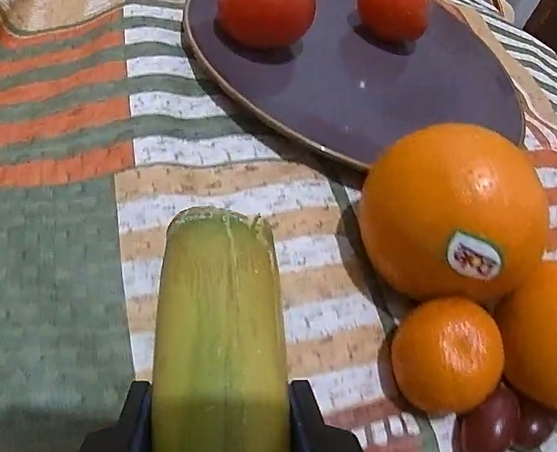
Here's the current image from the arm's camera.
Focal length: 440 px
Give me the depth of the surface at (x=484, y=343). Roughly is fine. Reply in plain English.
The surface at (x=484, y=343) sits 12 centimetres from the camera.
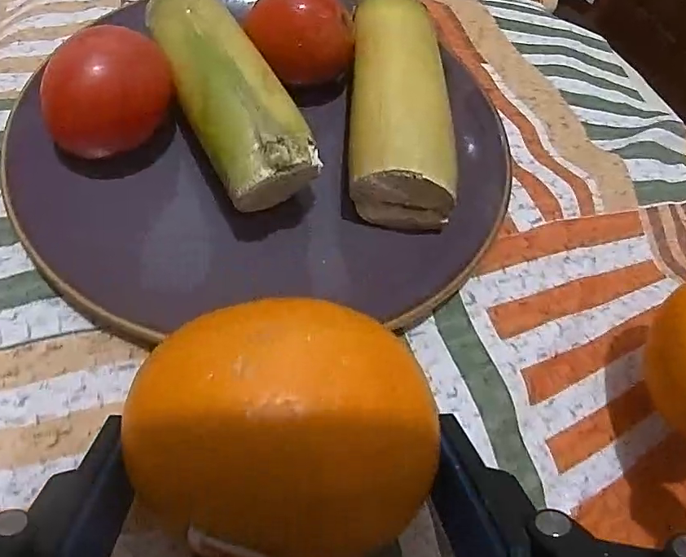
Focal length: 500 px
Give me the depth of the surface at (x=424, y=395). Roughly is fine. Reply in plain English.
The surface at (x=424, y=395) sits 10 centimetres from the camera.
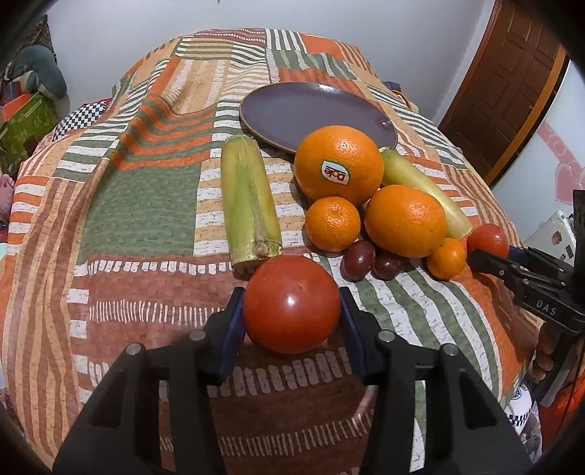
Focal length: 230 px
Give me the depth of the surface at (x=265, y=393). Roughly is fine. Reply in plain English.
The surface at (x=265, y=393) sits 9 centimetres from the camera.
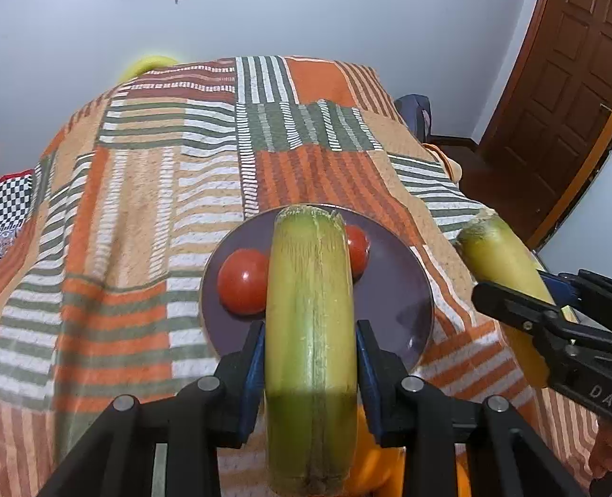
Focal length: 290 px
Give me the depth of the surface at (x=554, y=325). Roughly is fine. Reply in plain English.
The surface at (x=554, y=325) sits 9 centimetres from the camera.
